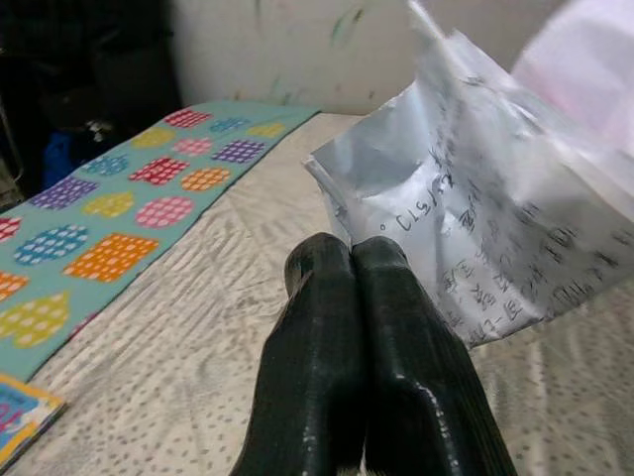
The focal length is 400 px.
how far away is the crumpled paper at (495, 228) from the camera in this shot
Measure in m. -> About 0.103 m.
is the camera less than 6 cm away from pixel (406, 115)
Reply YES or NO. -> NO.
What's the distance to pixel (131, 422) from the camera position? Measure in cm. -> About 50.3 cm.
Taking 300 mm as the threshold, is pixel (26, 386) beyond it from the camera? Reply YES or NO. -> YES.
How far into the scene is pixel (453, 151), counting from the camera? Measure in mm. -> About 110 mm.
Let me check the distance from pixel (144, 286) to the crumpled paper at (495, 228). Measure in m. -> About 0.717 m.
